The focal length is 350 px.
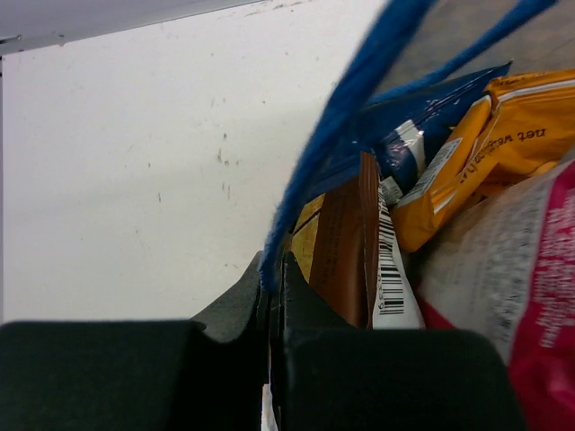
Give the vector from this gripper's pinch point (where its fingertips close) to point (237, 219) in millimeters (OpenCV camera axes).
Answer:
(-61, -23, 291)

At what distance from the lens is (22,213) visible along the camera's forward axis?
46.0 centimetres

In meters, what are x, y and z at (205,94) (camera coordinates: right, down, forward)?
(-0.121, -0.171, 0.482)

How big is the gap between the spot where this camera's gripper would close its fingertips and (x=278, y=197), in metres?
0.300

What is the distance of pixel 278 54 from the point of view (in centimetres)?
48.9

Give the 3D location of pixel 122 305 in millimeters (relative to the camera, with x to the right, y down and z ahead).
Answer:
(-208, 107, 424)

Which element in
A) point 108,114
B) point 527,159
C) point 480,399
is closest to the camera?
point 480,399

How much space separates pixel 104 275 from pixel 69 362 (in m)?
0.461

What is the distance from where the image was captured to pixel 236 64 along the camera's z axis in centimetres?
49.0

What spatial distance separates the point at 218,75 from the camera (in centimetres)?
48.7

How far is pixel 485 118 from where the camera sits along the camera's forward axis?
18.8cm

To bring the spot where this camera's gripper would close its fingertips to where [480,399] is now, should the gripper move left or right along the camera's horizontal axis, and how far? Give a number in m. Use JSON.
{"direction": "right", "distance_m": 0.025}

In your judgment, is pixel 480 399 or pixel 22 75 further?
pixel 22 75

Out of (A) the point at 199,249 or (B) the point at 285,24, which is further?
(B) the point at 285,24

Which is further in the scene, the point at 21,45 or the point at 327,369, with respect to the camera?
the point at 21,45

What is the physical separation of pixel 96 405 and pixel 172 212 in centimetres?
44.1

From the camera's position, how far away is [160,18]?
0.518m

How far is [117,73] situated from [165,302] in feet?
1.096

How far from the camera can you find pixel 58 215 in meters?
0.456

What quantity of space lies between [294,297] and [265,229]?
1.105 ft

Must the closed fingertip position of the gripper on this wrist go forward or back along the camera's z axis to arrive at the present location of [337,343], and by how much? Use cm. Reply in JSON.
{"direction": "back", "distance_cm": 11.5}

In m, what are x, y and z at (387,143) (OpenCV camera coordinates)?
(0.054, -0.043, 0.199)

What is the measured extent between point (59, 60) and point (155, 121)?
0.614 ft

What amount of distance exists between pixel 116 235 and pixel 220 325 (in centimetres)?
42.3

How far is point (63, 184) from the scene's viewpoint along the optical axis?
46.5 cm

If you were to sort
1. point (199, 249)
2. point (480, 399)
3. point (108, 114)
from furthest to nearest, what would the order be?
point (108, 114) → point (199, 249) → point (480, 399)

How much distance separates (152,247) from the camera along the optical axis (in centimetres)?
43.8
